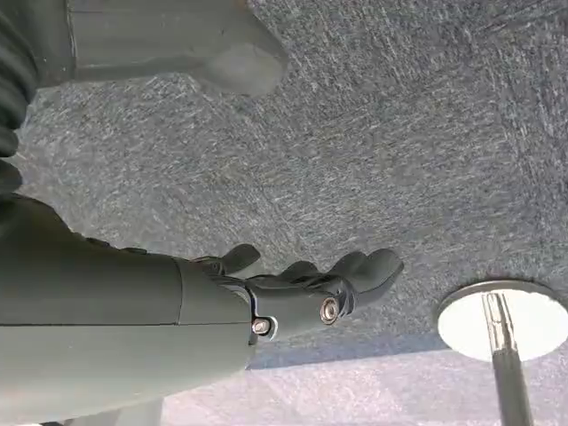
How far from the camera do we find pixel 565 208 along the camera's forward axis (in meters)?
0.71

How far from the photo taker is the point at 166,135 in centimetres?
80.6

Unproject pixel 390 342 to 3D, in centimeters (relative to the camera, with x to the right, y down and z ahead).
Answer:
(30.7, 37.4, 109.6)

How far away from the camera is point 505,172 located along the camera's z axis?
692 mm

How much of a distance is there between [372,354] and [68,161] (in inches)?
38.62

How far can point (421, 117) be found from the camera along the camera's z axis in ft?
2.17

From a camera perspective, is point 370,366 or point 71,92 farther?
point 370,366

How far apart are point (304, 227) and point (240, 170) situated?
7.76 inches

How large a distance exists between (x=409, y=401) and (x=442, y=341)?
0.38 meters

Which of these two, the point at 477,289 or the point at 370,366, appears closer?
the point at 477,289

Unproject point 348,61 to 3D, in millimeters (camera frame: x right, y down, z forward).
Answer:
(107, -249, 629)

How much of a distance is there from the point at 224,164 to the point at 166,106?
0.533 feet

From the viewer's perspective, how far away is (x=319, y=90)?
67.3 centimetres

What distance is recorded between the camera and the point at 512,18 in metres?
0.54

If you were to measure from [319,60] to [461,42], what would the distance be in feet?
0.73

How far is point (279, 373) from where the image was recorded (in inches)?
53.10

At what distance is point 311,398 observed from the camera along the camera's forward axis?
1.42 meters

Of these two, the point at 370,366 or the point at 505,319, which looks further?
the point at 370,366

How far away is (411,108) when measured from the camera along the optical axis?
65.6cm

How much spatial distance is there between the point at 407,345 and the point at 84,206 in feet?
3.16

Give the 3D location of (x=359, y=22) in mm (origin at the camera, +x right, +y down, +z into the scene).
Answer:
(118, -294, 589)
